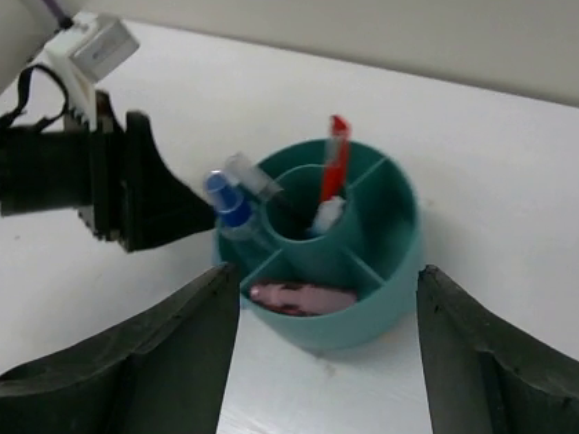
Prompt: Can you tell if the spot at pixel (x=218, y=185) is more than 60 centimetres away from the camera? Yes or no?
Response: No.

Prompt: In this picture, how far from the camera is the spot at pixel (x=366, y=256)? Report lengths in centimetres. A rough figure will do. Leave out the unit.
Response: 40

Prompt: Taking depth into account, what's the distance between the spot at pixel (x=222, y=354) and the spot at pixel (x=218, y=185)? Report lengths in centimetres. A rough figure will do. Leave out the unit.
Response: 22

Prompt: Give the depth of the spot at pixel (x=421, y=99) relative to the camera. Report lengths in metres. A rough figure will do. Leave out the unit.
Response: 0.54

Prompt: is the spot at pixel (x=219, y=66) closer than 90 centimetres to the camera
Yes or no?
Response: Yes.

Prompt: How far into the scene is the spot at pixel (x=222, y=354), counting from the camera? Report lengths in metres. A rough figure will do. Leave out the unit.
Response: 0.13

